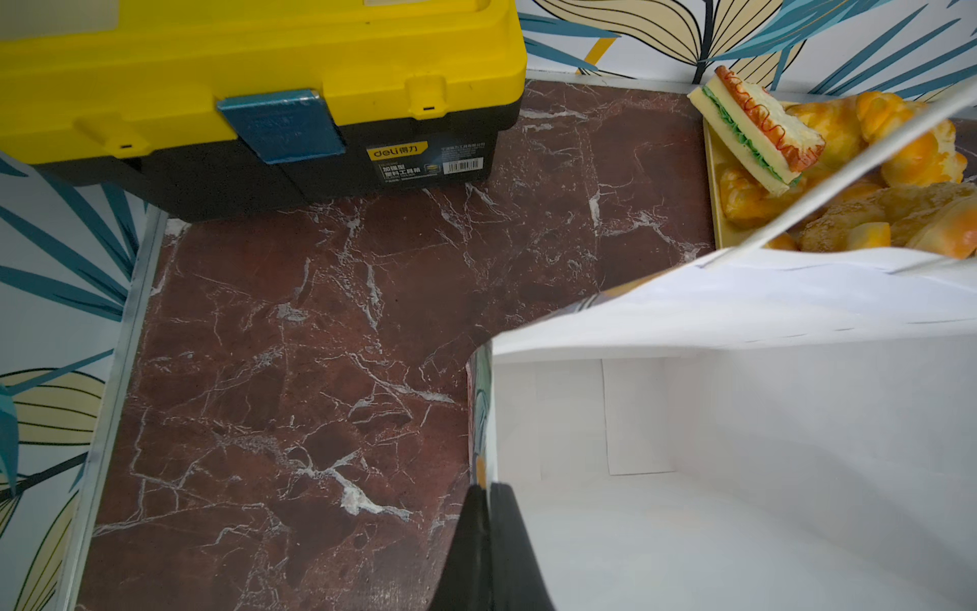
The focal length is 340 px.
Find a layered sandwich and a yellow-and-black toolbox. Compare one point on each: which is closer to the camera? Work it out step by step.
Layered sandwich: pixel (775, 145), depth: about 35.4 cm
Yellow-and-black toolbox: pixel (232, 107), depth: about 22.2 cm
Comparison: 22.2 < 35.4
Answer: yellow-and-black toolbox
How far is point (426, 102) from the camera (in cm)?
25.0
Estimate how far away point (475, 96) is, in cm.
25.3
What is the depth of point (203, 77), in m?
0.212
